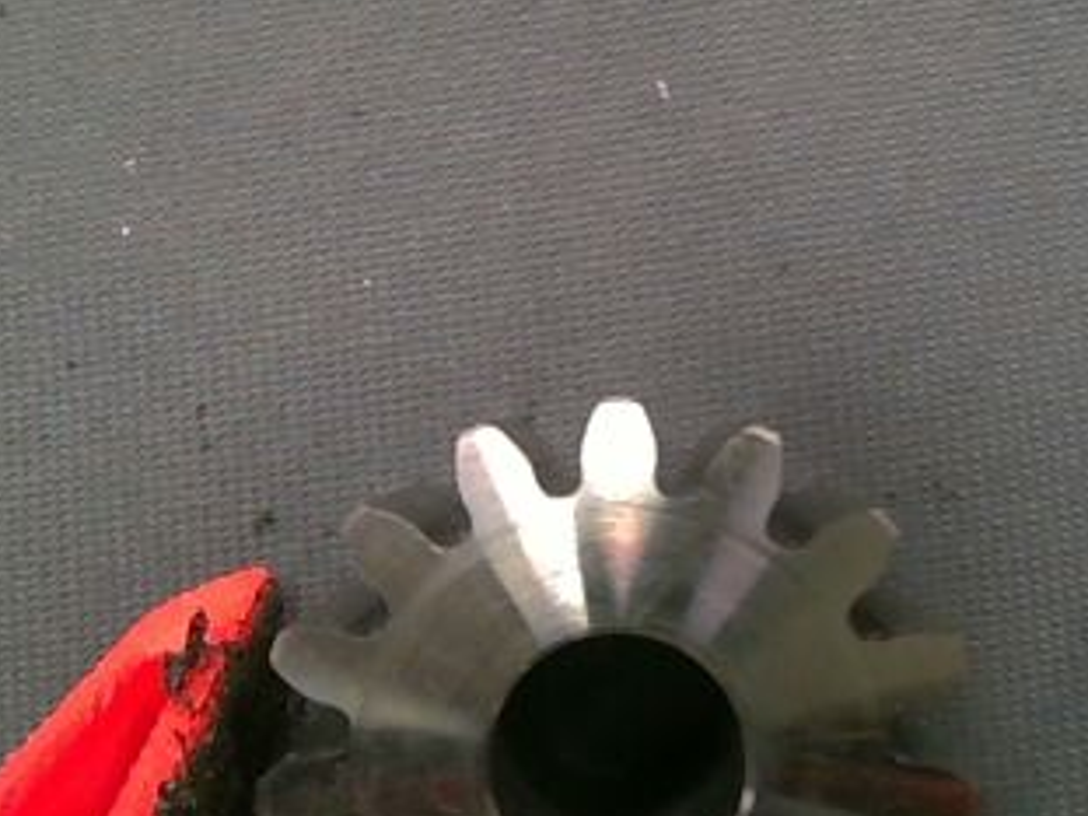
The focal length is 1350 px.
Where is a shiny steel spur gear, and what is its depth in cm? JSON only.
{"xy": [683, 793], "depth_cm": 8.2}
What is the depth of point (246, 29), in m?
0.107
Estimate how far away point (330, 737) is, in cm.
8.8
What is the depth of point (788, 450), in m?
0.101
